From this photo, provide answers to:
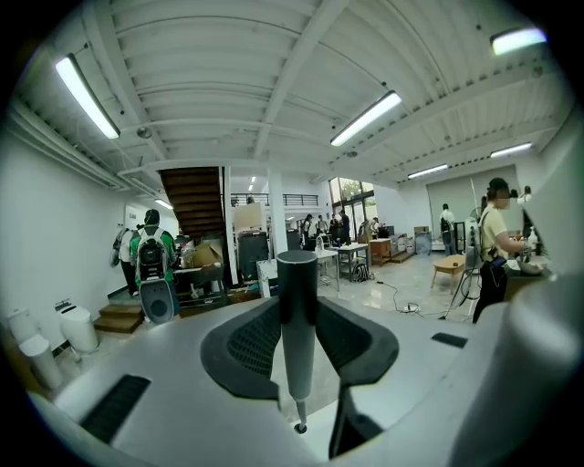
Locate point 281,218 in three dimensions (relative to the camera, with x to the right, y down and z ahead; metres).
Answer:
(-0.264, -0.277, 2.603)

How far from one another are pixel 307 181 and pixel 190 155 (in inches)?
169.89

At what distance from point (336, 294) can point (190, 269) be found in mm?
2550

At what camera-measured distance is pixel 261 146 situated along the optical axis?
6.655 feet

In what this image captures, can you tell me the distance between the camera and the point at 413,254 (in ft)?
13.769

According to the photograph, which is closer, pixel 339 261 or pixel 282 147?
pixel 282 147

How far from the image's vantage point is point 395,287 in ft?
7.343

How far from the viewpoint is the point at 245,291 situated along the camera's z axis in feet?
7.457

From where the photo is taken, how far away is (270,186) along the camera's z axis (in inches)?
102.66

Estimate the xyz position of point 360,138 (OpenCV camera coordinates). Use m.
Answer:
(1.264, -1.834, 2.199)

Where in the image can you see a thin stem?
(302,415)

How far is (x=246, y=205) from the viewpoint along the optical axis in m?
3.859

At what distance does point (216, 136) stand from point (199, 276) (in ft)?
7.160

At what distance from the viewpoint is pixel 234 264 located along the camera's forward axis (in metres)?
2.471

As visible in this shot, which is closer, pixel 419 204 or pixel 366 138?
pixel 366 138

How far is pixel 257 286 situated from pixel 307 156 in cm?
293.4

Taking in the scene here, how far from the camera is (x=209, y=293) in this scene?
2.051m

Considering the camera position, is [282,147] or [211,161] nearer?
[211,161]
